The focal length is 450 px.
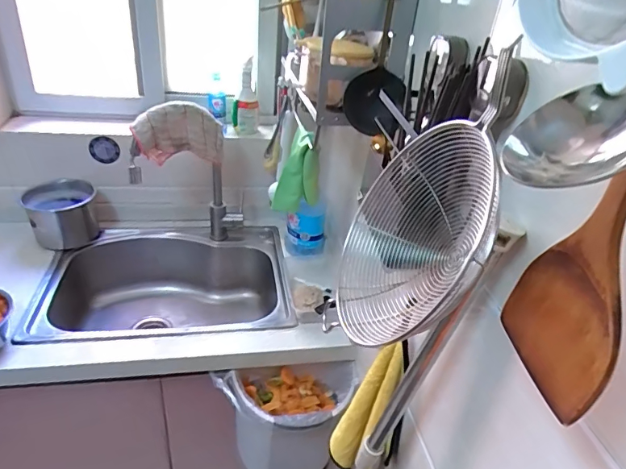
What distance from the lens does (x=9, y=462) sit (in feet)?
3.461

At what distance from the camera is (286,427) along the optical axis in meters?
0.896

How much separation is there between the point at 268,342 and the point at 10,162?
2.711 feet

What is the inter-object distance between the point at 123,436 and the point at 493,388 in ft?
3.074

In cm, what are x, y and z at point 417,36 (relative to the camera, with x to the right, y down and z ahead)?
(16.6, -31.5, 71.7)

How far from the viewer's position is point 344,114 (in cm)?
75.1

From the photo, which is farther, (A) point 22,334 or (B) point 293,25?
(B) point 293,25

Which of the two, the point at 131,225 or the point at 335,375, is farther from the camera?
the point at 131,225

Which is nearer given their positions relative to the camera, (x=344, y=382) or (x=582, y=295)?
(x=582, y=295)

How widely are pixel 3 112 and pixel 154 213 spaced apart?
0.431 metres

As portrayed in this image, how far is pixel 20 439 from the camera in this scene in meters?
1.029

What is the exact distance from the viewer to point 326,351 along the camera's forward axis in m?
0.985

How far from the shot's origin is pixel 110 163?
1191mm

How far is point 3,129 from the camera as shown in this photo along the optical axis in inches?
42.32

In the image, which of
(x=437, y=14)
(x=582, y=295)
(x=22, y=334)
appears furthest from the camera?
(x=22, y=334)

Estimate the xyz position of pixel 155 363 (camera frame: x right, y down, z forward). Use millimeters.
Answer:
(-320, 261, 913)

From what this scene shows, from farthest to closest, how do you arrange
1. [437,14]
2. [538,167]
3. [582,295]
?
1. [437,14]
2. [582,295]
3. [538,167]

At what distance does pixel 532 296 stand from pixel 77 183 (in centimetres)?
120.0

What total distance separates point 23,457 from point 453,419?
1024 millimetres

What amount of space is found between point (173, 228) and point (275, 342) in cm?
48.5

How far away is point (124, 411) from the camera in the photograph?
3.424 ft

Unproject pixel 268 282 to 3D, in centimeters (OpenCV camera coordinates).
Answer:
(-12.8, 13.7, 128.8)

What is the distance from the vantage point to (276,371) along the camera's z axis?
39.83 inches
